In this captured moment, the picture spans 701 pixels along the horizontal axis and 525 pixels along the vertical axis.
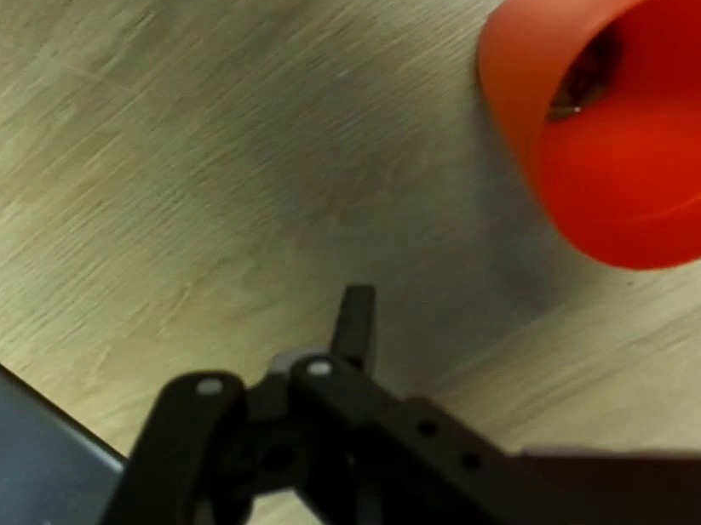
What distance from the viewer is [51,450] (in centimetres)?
37.6

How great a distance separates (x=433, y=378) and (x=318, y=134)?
0.159 metres

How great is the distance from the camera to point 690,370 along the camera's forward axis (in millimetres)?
369

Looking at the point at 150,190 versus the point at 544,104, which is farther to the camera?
the point at 150,190

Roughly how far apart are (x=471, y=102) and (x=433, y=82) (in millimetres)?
21

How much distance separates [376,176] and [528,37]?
0.411ft

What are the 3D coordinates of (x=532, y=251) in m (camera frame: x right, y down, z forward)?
(0.097, -0.006, 0.325)

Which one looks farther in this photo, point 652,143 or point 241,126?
point 241,126

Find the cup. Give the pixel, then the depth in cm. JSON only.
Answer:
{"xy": [523, 75], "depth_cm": 17.6}

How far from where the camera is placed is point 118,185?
11.69 inches

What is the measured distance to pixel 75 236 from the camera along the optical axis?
30.8cm

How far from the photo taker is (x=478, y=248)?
1.059 ft

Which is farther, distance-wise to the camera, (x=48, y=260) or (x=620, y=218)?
(x=48, y=260)

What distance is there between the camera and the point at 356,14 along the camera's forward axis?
26.6 cm

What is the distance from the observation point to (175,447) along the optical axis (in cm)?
9.6

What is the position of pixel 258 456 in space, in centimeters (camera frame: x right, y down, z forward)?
(-1.6, 3.5, 11.5)

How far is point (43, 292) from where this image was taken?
1.054 ft

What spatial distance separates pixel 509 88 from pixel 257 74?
0.421ft
